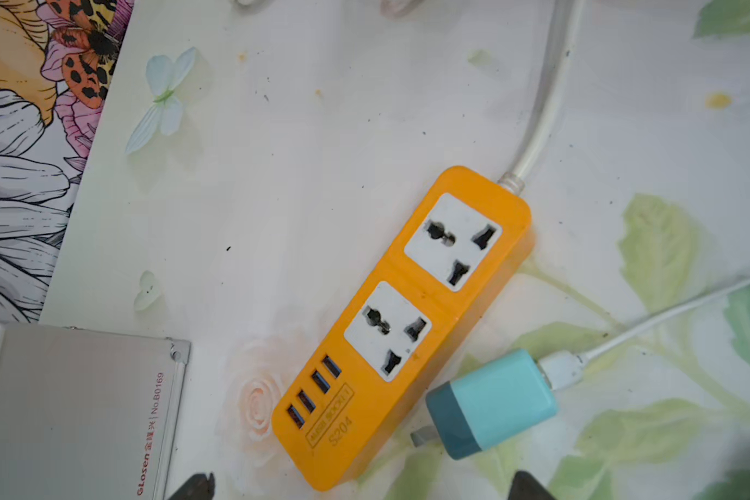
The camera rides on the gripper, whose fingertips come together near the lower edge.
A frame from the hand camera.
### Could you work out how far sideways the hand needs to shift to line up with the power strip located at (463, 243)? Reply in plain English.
About 4.6 cm right.

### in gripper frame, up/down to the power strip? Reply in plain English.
2.9 cm up in the tool frame.

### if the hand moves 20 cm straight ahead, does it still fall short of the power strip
no

